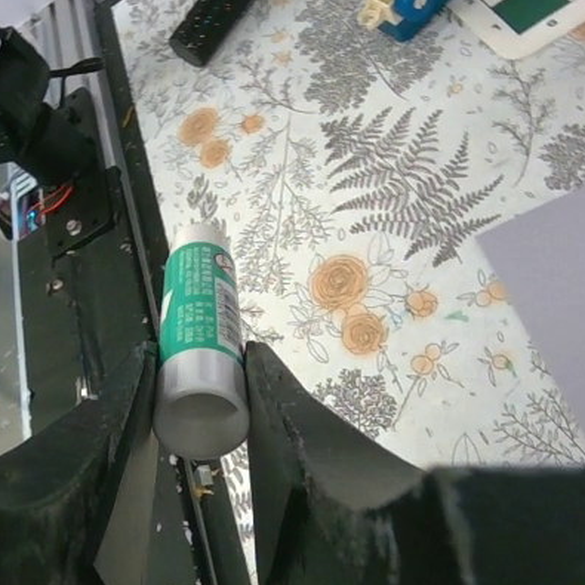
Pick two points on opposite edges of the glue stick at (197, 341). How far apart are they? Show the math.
True size ≈ 1.8 cm
Edges: (160, 341), (242, 341)
Size in the image = 242 - 160 = 82 px
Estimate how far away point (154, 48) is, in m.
0.651
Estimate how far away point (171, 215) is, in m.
0.532
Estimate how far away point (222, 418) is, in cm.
12.6
